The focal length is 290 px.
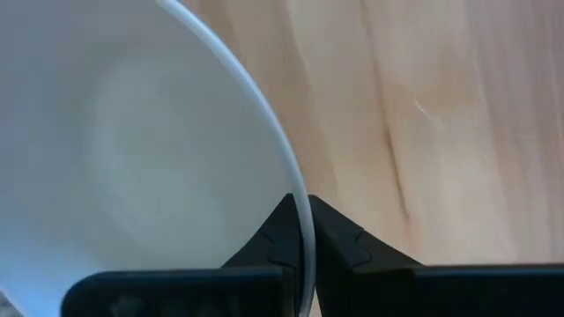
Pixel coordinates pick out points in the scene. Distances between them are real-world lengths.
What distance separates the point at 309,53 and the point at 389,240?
5.09 inches

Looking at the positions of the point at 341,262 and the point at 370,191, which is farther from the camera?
the point at 370,191

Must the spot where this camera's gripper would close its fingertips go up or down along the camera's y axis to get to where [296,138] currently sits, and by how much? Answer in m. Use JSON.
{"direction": "up", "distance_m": 0.032}

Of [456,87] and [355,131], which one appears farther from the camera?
[355,131]

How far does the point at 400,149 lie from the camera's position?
16.7cm

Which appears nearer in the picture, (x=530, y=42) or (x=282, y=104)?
(x=530, y=42)

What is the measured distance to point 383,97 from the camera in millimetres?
164

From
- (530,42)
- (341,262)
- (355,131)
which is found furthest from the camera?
(355,131)

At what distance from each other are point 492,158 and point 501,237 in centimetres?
4.4

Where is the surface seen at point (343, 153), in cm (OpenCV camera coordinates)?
(4.0, -0.3, 18.5)

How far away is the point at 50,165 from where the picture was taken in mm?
146

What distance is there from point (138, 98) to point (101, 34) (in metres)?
0.030

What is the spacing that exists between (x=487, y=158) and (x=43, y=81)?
8.64 inches

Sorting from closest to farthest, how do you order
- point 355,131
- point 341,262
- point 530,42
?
point 341,262, point 530,42, point 355,131

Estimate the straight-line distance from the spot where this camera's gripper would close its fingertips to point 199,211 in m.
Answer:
0.065

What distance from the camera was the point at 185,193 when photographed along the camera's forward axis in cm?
14.9

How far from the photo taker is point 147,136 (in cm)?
14.5

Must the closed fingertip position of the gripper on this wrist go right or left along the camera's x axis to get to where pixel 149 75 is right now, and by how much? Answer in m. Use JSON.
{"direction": "left", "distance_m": 0.070}

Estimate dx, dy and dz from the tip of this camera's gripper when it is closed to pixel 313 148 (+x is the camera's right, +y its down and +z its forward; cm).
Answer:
(1.1, -2.5, 8.5)

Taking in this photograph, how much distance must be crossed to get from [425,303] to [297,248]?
32mm

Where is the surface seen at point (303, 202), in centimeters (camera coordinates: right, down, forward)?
(0.7, 1.3, 8.3)

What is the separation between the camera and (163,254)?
15.1 centimetres

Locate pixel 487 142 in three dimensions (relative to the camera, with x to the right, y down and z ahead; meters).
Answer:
(0.105, -0.008, 0.145)

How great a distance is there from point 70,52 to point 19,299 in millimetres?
118

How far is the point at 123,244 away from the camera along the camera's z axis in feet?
0.503

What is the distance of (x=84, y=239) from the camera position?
150 millimetres

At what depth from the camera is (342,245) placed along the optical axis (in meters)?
0.069
